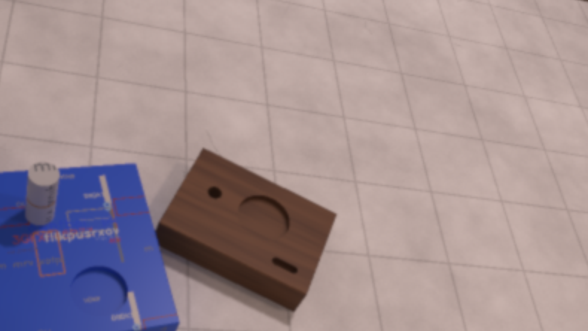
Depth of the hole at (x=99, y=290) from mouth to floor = 4 millimetres
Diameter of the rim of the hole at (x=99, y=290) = 25 millimetres
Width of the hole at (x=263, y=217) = 28 millimetres
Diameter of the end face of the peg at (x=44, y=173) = 13 millimetres
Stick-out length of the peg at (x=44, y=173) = 30 millimetres
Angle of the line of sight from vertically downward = 43°
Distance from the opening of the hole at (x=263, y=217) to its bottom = 4 millimetres
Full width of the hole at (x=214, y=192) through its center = 8 millimetres
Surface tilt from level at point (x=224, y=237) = 0°
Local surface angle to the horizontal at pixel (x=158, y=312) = 0°
